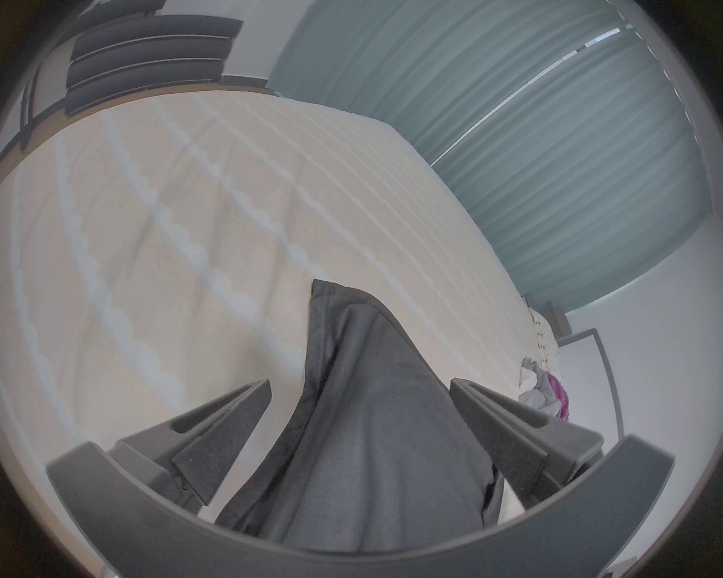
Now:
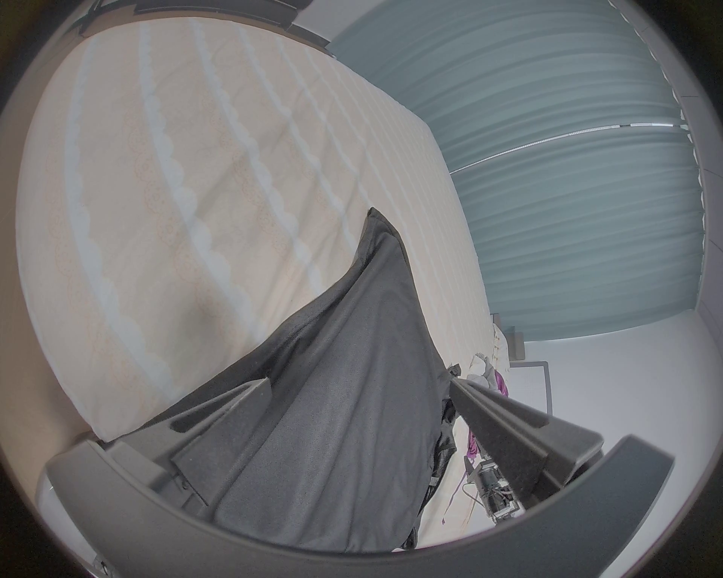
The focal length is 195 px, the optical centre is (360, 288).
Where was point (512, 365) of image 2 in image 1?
[560, 345]
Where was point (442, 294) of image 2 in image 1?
[465, 327]
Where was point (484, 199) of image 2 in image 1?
[477, 178]
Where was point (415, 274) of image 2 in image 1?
[419, 332]
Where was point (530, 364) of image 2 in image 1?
[578, 337]
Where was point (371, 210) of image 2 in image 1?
[314, 285]
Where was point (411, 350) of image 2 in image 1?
[433, 443]
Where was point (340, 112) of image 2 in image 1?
[248, 151]
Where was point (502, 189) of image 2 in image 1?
[493, 161]
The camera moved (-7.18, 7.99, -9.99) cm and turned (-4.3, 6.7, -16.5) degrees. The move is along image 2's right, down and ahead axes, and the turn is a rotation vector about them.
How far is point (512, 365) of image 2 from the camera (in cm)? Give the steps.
Match in image 1: (560, 345)
Lens distortion: too large to triangulate
Estimated depth ≈ 137.5 cm
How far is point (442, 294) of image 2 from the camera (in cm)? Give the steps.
Match in image 1: (465, 327)
Lens distortion: too large to triangulate
Estimated depth ≈ 46.3 cm
